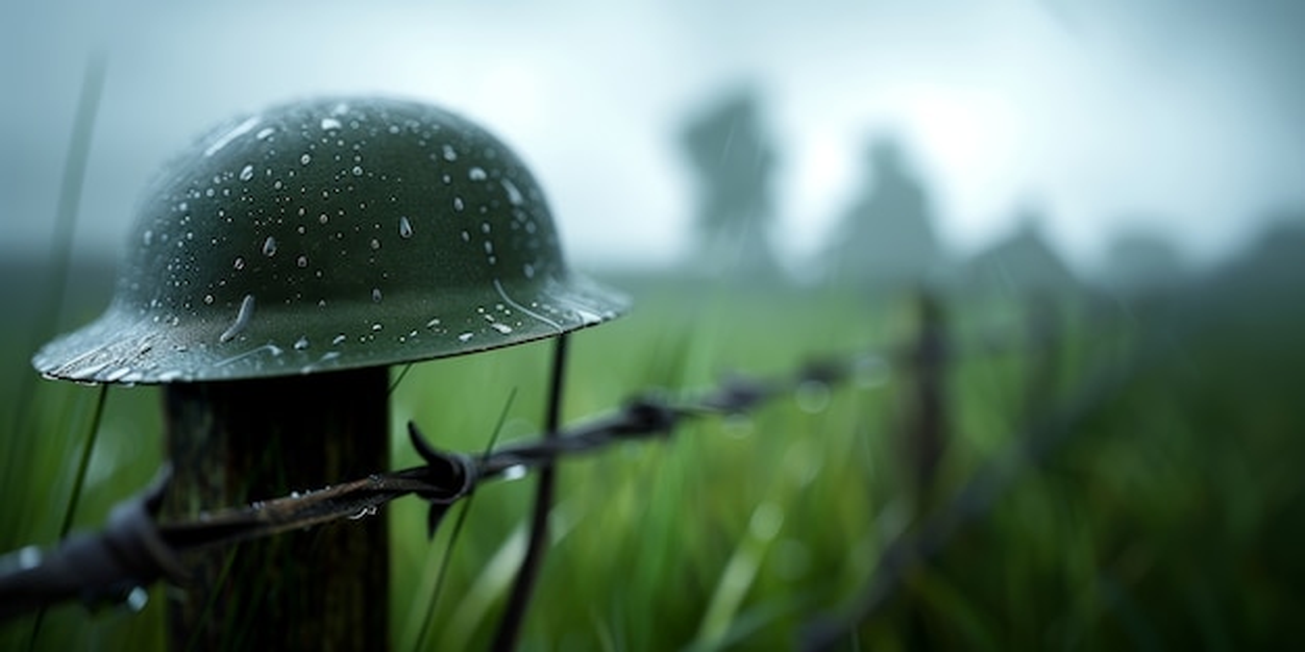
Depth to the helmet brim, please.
~61cm
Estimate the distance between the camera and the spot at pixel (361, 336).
~61cm
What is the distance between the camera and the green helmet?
~64cm
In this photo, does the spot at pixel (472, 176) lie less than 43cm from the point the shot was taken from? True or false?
false
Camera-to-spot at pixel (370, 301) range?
~63cm
